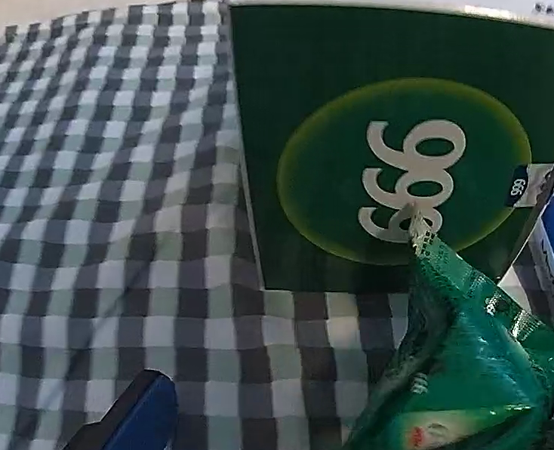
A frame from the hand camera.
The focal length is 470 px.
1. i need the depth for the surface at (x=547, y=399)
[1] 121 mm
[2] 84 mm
[2]
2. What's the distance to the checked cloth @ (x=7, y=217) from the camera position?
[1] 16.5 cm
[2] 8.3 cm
[1]
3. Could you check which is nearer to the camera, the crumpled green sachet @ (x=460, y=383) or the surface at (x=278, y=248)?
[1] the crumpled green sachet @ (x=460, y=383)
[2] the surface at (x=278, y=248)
[1]
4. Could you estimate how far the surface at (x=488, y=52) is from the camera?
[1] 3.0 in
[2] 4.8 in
[1]
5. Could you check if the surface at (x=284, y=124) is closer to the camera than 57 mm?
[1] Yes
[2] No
[2]
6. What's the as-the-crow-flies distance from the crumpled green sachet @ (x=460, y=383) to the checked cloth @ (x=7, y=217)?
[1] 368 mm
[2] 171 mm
[2]
